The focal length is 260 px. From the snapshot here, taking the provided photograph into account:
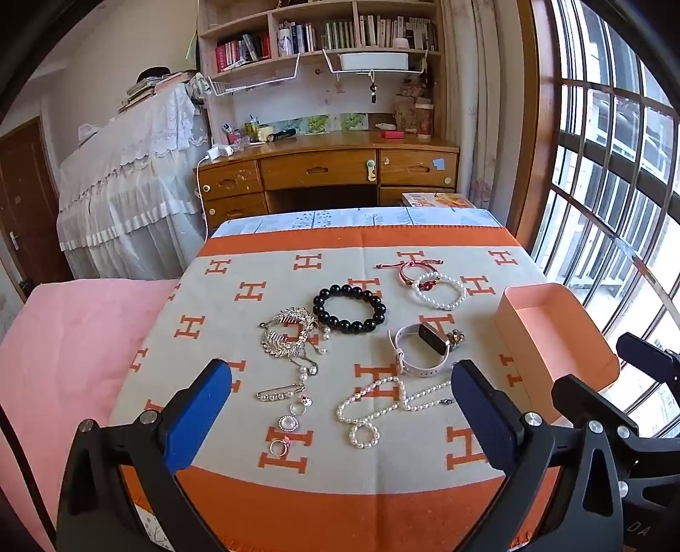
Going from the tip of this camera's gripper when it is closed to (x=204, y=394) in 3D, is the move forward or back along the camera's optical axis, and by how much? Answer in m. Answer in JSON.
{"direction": "back", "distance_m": 0.048}

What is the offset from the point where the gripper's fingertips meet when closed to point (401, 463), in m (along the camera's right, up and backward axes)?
(0.057, -0.122, -0.060)

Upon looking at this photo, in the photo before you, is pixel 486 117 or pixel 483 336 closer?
pixel 483 336

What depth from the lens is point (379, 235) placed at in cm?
48.2

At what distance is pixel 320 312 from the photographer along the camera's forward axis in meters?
0.33

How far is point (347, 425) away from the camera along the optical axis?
0.23 m

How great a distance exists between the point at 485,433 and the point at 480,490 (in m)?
0.17

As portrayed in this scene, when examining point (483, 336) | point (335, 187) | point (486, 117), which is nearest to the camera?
point (483, 336)

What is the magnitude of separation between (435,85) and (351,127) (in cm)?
55.6

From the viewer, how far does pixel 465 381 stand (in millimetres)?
95

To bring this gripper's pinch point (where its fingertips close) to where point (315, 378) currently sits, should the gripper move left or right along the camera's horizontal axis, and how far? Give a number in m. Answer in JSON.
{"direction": "left", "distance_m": 0.024}

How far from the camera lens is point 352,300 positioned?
1.173ft

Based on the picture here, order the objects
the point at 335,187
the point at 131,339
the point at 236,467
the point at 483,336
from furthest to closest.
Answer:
the point at 335,187
the point at 131,339
the point at 483,336
the point at 236,467

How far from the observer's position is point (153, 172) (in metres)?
0.94

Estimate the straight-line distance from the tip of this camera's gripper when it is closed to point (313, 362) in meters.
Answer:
0.16

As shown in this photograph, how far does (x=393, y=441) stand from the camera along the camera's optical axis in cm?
20.8

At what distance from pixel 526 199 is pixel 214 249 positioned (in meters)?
0.96

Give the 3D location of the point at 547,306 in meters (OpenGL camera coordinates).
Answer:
(0.313, -0.027, -0.298)

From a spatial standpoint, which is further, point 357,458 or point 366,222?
point 366,222

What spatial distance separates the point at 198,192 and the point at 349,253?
0.99m

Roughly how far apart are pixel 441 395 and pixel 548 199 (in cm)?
86.7

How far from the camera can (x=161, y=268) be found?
1263mm

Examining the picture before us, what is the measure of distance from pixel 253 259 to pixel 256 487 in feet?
1.22

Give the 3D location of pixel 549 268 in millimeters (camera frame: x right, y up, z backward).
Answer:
(754, 72, -707)

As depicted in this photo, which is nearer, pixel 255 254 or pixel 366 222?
pixel 255 254

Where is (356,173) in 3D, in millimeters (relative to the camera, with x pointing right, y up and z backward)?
(75, 471, -994)

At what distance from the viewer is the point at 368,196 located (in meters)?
1.09
